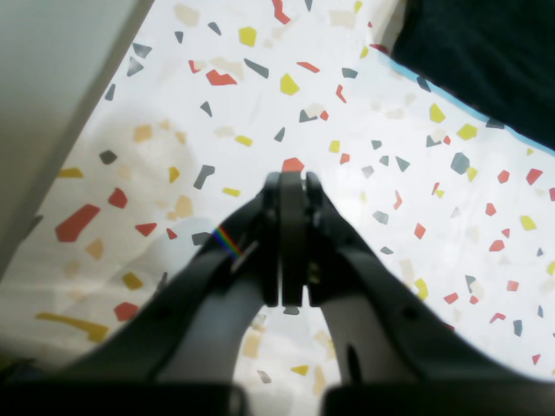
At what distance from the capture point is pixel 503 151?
210 mm

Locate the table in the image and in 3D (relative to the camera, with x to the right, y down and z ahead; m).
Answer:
(375, 203), at (0.060, -0.003, 0.190)

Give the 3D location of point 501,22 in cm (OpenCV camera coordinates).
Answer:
(16.4, -13.6, 22.2)

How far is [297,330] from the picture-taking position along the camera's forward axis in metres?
0.172

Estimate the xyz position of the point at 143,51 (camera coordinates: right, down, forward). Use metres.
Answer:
(-0.070, -0.082, 0.168)

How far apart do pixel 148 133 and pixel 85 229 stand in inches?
2.25

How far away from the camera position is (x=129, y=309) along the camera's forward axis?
0.152 metres

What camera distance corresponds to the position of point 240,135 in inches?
7.08

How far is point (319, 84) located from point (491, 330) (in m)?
0.188

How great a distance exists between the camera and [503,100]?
21.4 cm

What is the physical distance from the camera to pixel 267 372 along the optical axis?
0.537ft

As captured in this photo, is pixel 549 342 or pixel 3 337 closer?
pixel 3 337

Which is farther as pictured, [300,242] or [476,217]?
[476,217]

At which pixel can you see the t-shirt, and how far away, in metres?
(536, 69), 0.222 metres

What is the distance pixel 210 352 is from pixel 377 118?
17.3cm

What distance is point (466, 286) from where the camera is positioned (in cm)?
19.3

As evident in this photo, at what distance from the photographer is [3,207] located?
0.513 ft

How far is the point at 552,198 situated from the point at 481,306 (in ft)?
0.316
